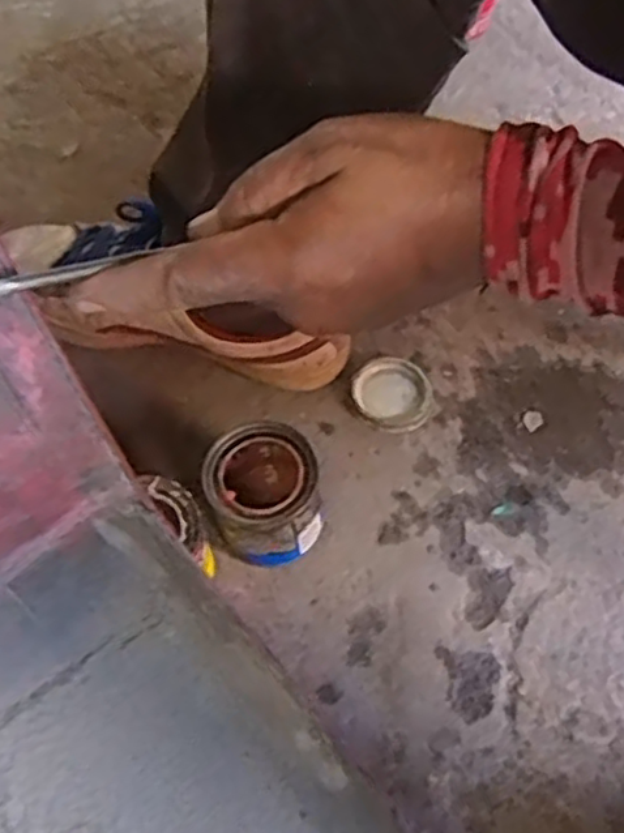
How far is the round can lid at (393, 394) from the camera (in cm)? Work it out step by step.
Opposite edges: (349, 394), (434, 394)
True span ≈ 6.4 cm
Span in pixels = 434 - 349 = 85 px
Focal length ≈ 820 px
Distance from the camera = focal length * true span / span in pixels = 820 * 6.4 / 85 = 61.7 cm
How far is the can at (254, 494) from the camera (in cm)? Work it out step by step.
Opposite edges: (263, 422), (263, 567)
True span ≈ 9.6 cm
Span in pixels = 567 - 422 = 145 px
Distance from the camera = focal length * true span / span in pixels = 820 * 9.6 / 145 = 54.3 cm
